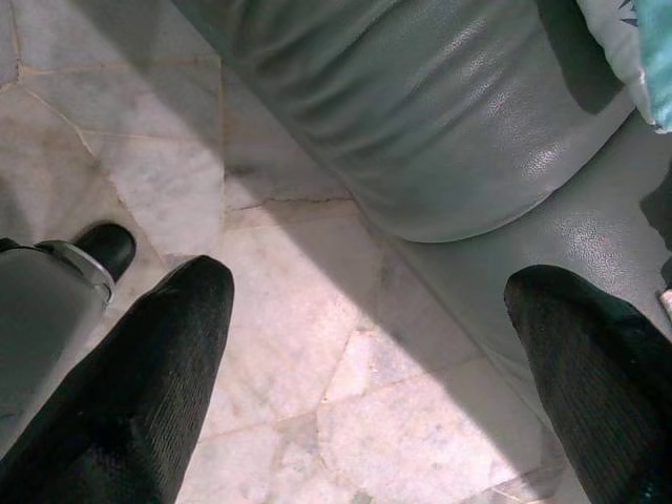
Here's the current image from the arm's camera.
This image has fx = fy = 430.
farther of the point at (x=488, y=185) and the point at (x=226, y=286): The point at (x=488, y=185).
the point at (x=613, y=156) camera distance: 27.9 cm.
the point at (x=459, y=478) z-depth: 86.0 cm.
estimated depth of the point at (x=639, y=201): 28.8 cm.
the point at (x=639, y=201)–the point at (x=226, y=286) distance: 30.3 cm.
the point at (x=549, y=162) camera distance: 25.4 cm.
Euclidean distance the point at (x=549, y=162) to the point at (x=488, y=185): 3.8 cm.
